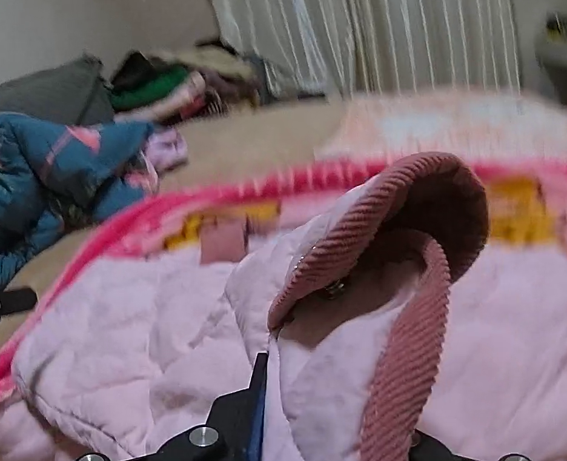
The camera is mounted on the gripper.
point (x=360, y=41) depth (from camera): 231.8 centimetres
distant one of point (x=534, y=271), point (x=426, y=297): point (x=534, y=271)
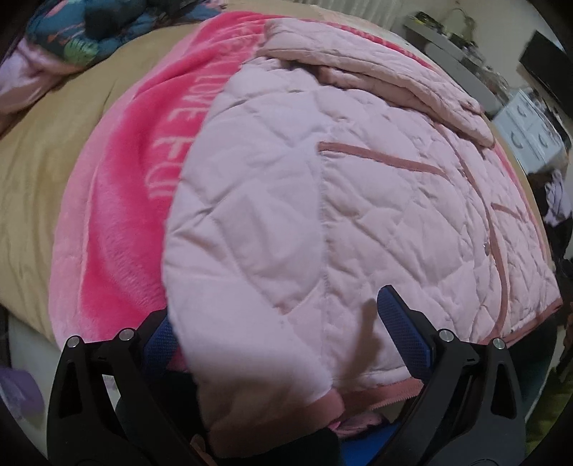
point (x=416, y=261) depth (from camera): 12.5 centimetres
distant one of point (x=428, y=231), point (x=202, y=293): point (x=428, y=231)
